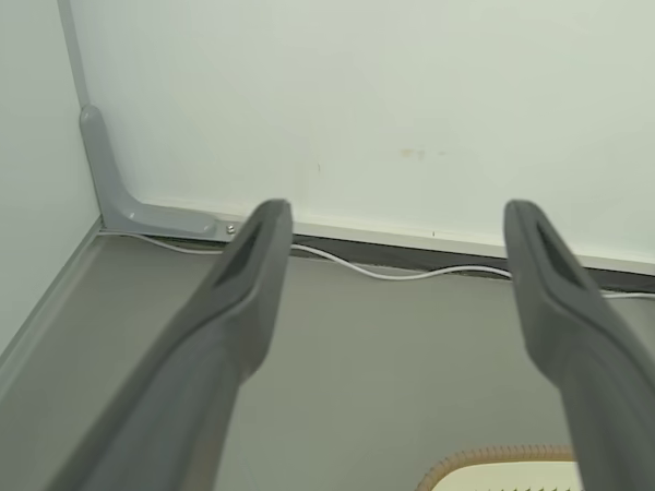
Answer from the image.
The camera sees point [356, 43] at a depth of 0.571 meters.
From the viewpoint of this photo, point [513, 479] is 0.441 meters away.
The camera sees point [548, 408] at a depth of 0.614 meters.
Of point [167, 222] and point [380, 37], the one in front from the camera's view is point [380, 37].
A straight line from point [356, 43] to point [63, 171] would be 0.355 meters long.
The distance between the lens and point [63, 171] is 0.609 meters.
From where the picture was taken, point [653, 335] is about 0.697 meters away.
